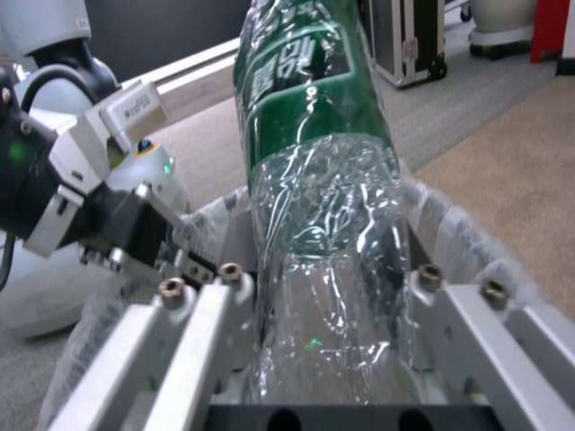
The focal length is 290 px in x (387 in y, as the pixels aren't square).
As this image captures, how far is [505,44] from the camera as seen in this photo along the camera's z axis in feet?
4.433

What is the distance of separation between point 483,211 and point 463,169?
183 millimetres

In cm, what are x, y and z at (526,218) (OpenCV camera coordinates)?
(51.0, 1.2, 62.8)

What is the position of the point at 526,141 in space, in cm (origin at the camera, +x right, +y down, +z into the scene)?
(69.5, -15.2, 85.6)

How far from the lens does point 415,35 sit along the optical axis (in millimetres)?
1367

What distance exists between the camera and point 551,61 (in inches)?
47.76

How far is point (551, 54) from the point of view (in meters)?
1.196

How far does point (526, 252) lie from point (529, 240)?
35 millimetres

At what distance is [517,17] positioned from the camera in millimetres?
1300

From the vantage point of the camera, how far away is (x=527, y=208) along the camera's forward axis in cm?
64.9

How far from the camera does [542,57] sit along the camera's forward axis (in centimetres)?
122.8

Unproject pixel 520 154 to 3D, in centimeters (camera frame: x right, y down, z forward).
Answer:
(64.7, -11.9, 81.7)

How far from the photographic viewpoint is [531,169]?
2.464 ft

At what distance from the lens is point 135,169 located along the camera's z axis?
887mm
